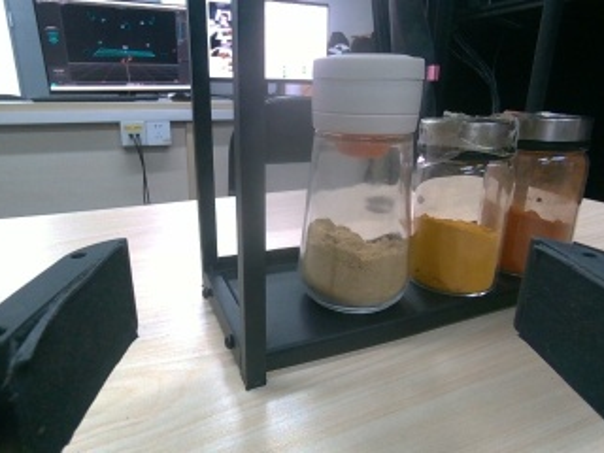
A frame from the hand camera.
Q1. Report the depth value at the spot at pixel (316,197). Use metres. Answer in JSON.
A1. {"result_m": 0.272}

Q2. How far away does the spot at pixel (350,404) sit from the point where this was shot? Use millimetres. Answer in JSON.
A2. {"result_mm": 216}

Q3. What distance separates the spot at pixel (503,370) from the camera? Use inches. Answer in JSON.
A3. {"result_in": 9.8}

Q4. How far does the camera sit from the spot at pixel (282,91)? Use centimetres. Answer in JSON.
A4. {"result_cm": 201.7}

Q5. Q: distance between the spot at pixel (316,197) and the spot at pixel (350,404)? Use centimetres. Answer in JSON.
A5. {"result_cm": 12.7}

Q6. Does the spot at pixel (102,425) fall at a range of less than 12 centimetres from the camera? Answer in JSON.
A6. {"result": false}

